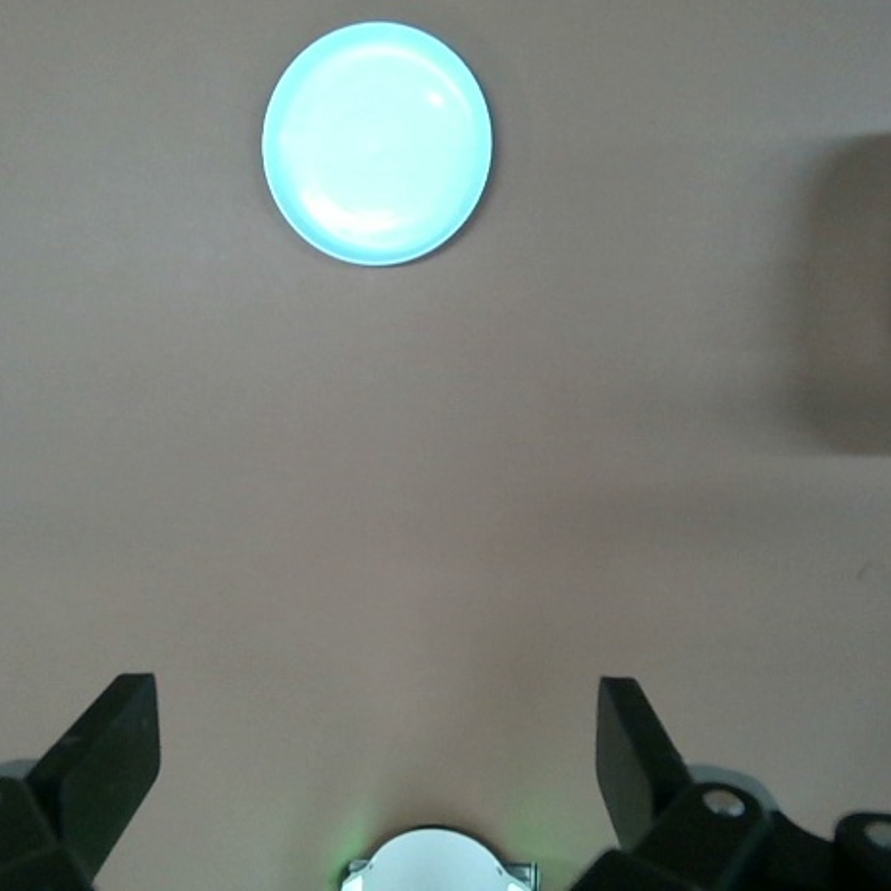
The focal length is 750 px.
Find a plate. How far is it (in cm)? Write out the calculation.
Pixel: (376, 122)
Edges: (377, 22), (377, 264)
Size in the image = 264 - 22 = 242 px
Real size ≈ 18.6 cm
Depth = focal length · real size / size in the image = 750 · 18.6 / 242 = 57.6 cm
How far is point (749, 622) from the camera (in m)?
0.661
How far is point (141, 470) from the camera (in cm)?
67.9
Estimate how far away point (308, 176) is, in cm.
61.3
